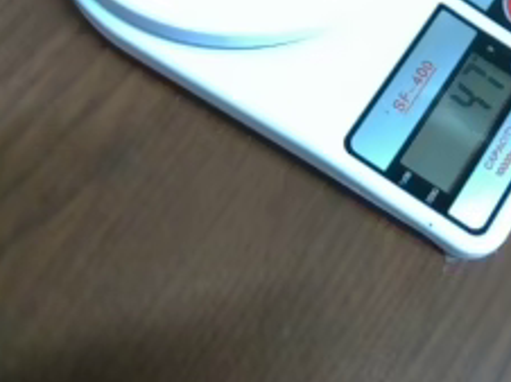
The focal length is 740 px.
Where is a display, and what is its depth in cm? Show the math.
Location: (471, 107)
Edges: (436, 107), (485, 138)
Size in pixels = √((485 − 436)² + (138 − 107)²) = 58 px
Real size ≈ 2.0 cm
Distance = focal length × real size ÷ size in pixels = 740 × 2.0 ÷ 58 = 25.5 cm
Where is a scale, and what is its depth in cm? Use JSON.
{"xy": [405, 46], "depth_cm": 25.4}
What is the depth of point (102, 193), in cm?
25.7
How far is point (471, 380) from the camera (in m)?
0.24
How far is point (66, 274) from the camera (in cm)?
24.6
